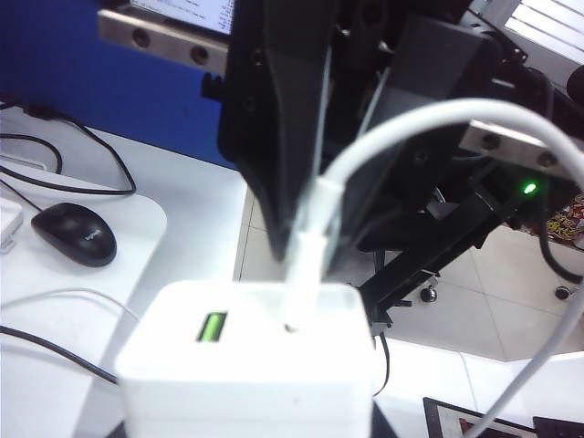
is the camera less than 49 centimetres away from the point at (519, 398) Nope.
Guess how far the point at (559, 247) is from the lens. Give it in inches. 99.3
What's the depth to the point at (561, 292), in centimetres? 221.2
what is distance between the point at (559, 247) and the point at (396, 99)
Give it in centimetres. 286.4
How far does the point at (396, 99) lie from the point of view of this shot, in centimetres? 11.9
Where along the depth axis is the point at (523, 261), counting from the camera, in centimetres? 233.0
